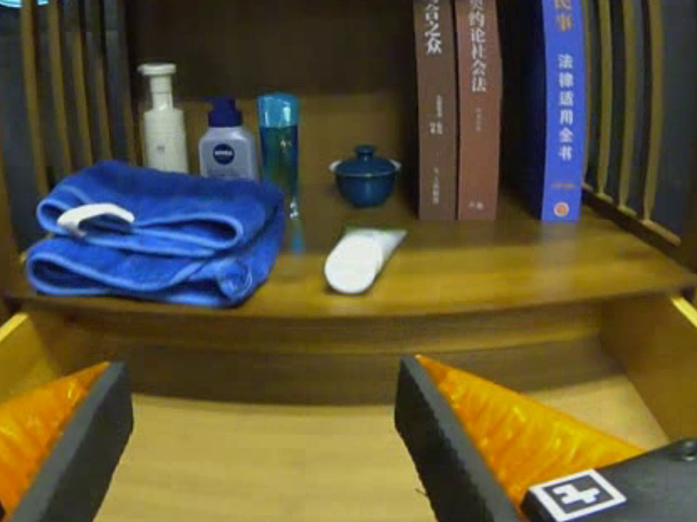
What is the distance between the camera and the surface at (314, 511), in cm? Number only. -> 33.3
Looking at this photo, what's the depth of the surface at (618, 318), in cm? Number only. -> 45.3
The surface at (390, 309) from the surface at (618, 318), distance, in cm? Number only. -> 23.4
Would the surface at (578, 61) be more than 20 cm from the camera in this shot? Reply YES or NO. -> YES
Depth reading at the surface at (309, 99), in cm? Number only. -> 63.2
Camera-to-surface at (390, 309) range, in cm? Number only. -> 36.5
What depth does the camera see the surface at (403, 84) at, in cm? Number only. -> 62.4
